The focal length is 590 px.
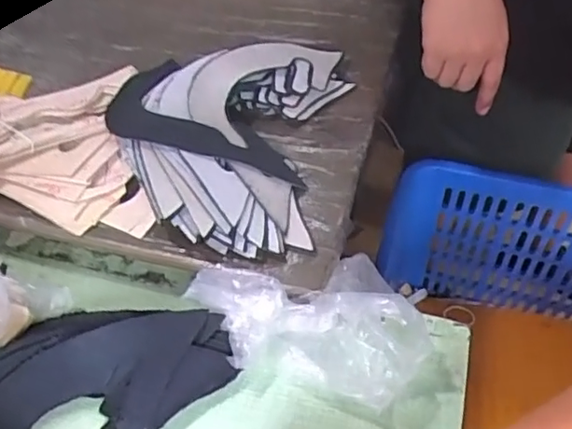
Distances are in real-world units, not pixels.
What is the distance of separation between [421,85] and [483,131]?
142 millimetres

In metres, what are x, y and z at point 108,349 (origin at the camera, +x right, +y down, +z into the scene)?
(-0.131, 0.099, 0.432)

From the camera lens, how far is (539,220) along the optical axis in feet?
2.650

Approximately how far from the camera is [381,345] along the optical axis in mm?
426

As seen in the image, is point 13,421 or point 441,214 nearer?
point 13,421

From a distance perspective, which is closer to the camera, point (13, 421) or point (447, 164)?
point (13, 421)

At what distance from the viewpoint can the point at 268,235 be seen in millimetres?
464

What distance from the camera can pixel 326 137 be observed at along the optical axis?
57.0cm

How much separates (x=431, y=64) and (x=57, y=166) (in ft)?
1.263

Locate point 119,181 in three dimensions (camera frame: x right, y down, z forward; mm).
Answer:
(-144, -29, 506)

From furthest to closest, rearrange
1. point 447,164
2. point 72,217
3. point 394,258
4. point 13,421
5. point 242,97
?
1. point 394,258
2. point 447,164
3. point 242,97
4. point 72,217
5. point 13,421

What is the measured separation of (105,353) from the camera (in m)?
0.431

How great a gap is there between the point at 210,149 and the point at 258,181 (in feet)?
0.162

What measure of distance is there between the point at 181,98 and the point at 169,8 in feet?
0.950

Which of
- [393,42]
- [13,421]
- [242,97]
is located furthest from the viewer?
[393,42]

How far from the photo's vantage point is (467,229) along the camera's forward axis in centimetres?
86.9

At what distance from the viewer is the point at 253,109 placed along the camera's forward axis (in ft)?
1.905

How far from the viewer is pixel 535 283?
0.906 metres

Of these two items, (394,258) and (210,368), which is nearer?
(210,368)

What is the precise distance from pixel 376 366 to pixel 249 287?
110 millimetres

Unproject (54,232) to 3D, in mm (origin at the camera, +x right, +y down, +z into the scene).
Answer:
(-191, 15, 483)

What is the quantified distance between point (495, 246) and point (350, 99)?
400mm

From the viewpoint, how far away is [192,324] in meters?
0.448
